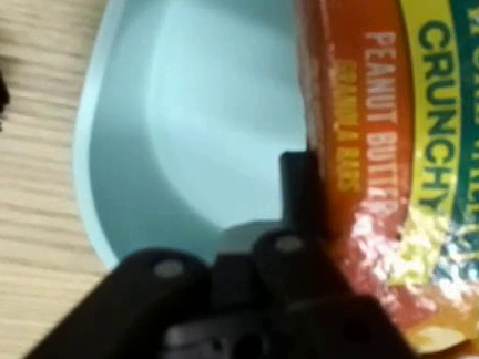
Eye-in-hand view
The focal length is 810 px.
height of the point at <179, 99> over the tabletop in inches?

about 0.0in

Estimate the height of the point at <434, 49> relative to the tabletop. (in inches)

about 2.5in

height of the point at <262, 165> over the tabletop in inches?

about 0.0in

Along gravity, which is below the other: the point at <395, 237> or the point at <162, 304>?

the point at <395, 237>

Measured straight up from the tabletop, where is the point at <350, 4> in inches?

about 2.3in

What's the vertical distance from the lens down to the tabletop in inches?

about 7.1in

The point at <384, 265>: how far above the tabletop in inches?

about 2.8in

